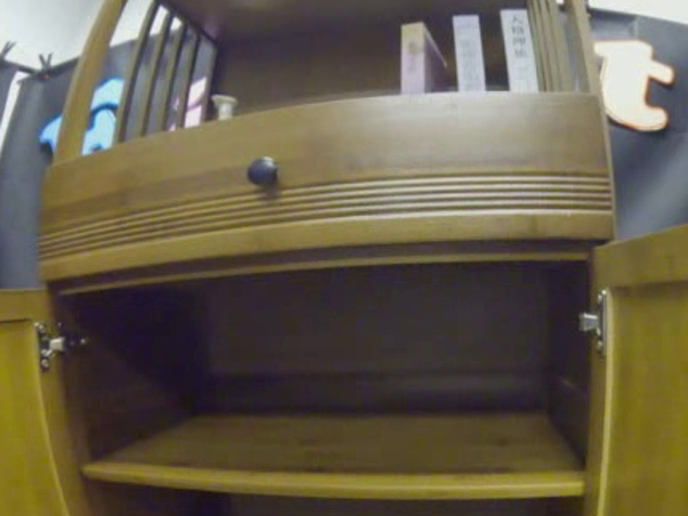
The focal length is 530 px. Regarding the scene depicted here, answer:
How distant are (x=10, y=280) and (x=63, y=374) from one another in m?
0.671

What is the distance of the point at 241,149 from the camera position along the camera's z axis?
0.459 m

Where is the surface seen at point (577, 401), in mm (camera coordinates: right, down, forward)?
(222, 149, 431)

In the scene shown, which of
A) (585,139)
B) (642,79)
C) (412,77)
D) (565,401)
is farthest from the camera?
(642,79)

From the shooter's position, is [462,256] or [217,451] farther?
[217,451]

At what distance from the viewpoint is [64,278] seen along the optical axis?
481 mm

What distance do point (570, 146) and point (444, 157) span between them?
10.5cm

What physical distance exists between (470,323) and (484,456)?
296 mm

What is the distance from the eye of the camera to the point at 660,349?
0.868 feet

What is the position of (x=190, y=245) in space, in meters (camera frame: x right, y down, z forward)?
(-0.139, -0.019, 0.452)

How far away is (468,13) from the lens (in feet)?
2.631

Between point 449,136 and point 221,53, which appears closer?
point 449,136

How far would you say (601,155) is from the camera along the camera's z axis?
0.384m

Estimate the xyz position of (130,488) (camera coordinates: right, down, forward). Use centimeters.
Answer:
(-29.2, 30.9, 55.9)

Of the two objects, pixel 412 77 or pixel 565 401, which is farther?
pixel 412 77

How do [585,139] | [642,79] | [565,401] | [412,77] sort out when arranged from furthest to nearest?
[642,79]
[412,77]
[565,401]
[585,139]

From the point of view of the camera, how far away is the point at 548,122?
400 millimetres

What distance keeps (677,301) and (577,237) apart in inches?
5.34

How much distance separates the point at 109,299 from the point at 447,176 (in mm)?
430

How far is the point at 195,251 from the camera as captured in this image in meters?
0.450

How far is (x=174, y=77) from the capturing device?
809mm

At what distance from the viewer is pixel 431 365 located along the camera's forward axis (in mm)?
716

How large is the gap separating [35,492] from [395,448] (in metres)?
0.396
